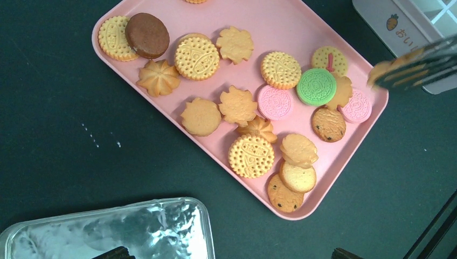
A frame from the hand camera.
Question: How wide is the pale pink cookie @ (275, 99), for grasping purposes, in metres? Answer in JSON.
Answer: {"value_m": 0.042}

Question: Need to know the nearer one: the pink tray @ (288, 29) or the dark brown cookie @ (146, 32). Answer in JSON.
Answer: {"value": "dark brown cookie"}

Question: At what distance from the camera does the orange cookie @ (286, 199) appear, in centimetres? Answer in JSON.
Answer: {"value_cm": 25.0}

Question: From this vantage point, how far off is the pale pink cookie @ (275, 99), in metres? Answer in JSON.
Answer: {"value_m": 0.267}

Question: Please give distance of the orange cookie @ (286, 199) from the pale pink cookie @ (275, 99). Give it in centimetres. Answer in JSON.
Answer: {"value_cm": 11.1}

